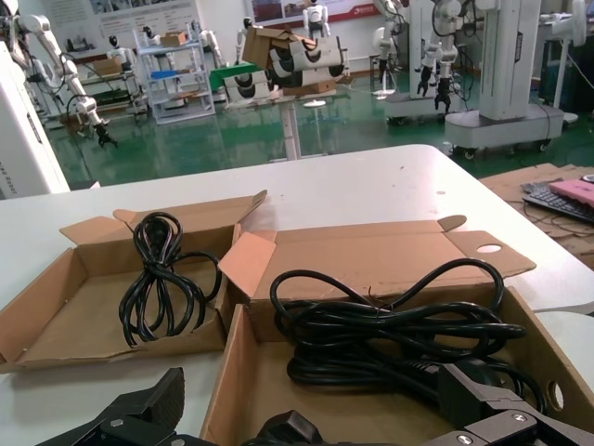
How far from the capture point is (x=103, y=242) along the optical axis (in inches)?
20.04

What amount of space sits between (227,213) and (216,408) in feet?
1.371

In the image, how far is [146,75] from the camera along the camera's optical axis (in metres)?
4.652

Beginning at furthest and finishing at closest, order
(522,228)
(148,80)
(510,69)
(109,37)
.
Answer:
1. (109,37)
2. (148,80)
3. (510,69)
4. (522,228)

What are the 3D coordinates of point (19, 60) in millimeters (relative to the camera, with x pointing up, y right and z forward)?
(913, -1551, 2000)

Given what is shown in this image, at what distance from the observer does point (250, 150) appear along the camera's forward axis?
11.416ft

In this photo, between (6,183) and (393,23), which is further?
(393,23)

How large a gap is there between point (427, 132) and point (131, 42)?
14.639ft

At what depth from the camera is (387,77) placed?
425.0 cm

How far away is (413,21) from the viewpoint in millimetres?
2887

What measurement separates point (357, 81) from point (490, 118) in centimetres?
370.1

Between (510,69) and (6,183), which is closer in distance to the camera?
(6,183)

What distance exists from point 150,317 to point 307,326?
0.686ft

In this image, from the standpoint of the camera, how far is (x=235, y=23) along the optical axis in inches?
200.12

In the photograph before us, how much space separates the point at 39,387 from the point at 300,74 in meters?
1.647

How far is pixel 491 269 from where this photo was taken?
33.4 cm

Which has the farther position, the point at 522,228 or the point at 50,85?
the point at 50,85

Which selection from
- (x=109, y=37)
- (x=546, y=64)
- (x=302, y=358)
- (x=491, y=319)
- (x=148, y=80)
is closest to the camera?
(x=491, y=319)

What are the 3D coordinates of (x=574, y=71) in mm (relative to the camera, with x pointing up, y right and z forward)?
(1138, 2035, 2657)

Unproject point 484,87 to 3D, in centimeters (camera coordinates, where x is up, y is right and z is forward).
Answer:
(87.8, 119.1, 230.6)

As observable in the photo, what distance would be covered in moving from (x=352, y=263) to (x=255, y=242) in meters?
0.132

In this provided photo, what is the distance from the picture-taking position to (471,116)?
2453mm

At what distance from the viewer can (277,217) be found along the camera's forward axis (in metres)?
0.614
